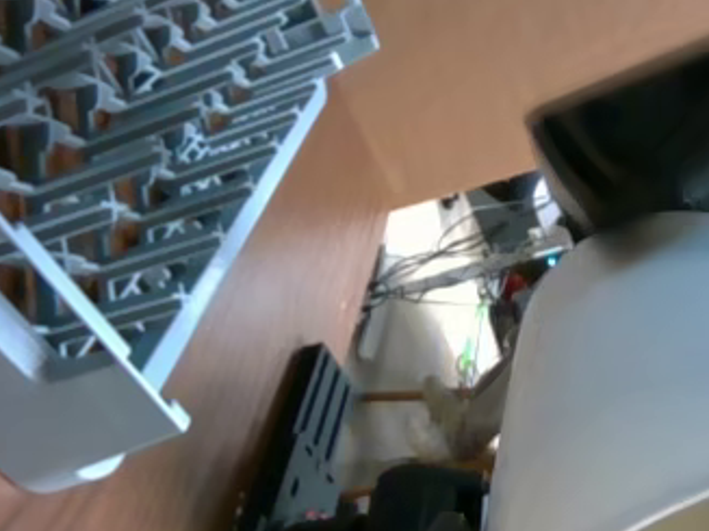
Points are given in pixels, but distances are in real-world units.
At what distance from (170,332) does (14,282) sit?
0.446ft

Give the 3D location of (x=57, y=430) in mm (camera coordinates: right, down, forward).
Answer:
(-128, 73, 333)

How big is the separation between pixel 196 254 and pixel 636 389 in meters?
0.421

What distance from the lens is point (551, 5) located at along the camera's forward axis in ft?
2.557

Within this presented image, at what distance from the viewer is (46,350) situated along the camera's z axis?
315 millimetres

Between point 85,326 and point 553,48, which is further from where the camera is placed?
point 553,48

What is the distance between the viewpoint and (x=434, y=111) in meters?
0.887

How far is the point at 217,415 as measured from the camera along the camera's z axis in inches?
20.05

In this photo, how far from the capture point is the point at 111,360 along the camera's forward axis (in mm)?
303

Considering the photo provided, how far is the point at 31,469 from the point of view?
351mm

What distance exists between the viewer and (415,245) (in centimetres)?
371.5

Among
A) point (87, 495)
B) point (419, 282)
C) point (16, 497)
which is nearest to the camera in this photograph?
point (16, 497)

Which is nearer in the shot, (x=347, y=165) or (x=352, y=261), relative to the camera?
(x=352, y=261)

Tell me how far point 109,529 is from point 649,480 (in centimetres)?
39.4

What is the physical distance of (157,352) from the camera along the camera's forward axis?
0.424m

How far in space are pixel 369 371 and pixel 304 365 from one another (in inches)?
94.06

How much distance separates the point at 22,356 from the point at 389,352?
2960mm

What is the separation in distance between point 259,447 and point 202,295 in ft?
0.436

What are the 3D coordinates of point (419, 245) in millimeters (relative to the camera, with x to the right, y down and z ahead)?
(354, -102, 3744)

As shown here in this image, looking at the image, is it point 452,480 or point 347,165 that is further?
point 347,165

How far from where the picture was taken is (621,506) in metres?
0.062

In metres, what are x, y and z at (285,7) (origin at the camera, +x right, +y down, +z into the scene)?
(-0.054, -0.215, 0.620)

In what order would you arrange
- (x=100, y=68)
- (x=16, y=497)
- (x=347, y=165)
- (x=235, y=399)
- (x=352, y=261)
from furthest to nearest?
1. (x=347, y=165)
2. (x=352, y=261)
3. (x=235, y=399)
4. (x=100, y=68)
5. (x=16, y=497)
